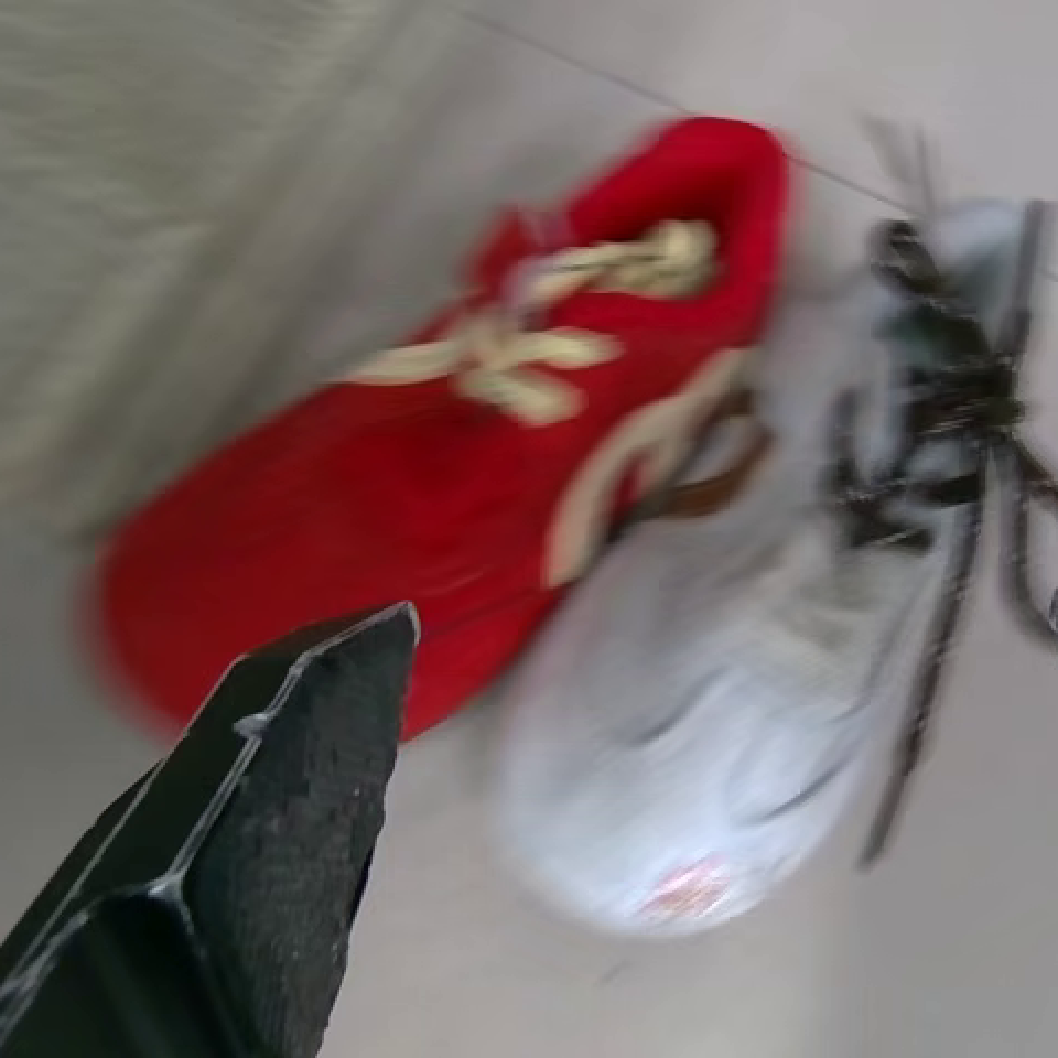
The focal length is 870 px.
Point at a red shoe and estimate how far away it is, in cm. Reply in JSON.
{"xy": [455, 479], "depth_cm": 15.6}
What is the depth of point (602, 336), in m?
0.17
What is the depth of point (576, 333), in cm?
16.3
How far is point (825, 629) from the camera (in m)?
0.15
